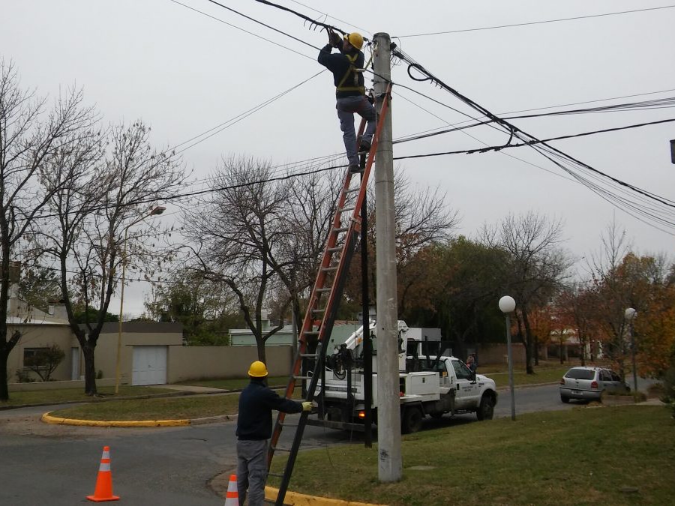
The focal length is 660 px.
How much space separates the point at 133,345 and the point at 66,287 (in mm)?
9380

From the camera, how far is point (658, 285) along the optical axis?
26885mm

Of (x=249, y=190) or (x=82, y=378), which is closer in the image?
(x=249, y=190)

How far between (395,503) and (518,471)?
1910 mm

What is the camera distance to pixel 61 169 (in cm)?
2473

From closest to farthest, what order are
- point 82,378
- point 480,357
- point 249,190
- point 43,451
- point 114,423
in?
point 43,451 → point 114,423 → point 249,190 → point 82,378 → point 480,357

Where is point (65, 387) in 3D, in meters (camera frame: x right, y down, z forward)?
(-13.15, 6.53, 31.85)

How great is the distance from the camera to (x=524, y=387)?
111 ft

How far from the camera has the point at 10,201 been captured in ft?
78.3

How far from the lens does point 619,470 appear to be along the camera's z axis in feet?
27.9

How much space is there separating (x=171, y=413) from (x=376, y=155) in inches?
535

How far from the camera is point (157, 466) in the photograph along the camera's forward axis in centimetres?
1199

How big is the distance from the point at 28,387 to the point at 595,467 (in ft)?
93.2

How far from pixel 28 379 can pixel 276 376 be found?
46.3 ft

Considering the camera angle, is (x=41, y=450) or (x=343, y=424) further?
(x=41, y=450)

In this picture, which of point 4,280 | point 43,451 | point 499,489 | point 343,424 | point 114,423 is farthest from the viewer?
point 4,280

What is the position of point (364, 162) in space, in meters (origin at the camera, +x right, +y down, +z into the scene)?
(0.39, -1.33, 9.71)

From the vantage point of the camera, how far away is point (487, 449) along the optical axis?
36.1 ft

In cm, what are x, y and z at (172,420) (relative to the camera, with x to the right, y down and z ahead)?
(-468, 477, 1874)

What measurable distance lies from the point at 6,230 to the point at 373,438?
53.4 ft

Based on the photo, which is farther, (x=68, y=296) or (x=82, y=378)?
(x=82, y=378)

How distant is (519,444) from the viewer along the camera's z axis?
36.6ft

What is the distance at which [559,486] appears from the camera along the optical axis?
316 inches
